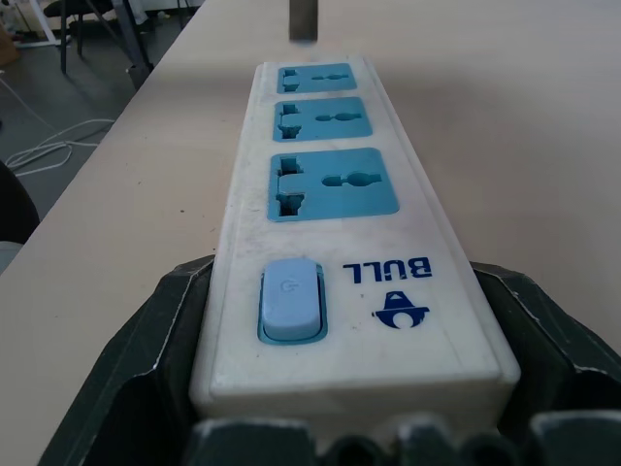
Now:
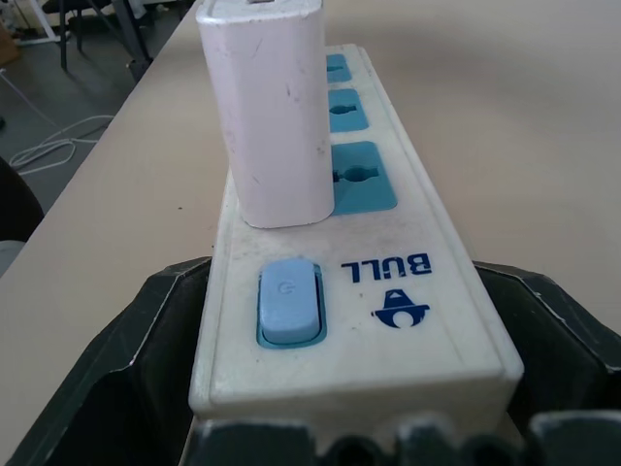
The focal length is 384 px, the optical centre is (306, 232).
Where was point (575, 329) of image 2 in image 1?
on the gripper
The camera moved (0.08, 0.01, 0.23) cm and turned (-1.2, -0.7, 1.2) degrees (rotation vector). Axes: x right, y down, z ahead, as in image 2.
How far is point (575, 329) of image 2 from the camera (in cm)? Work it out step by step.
Same point in image 1: it moves with the camera, so can't triangulate
Depth ≈ 6.2 cm
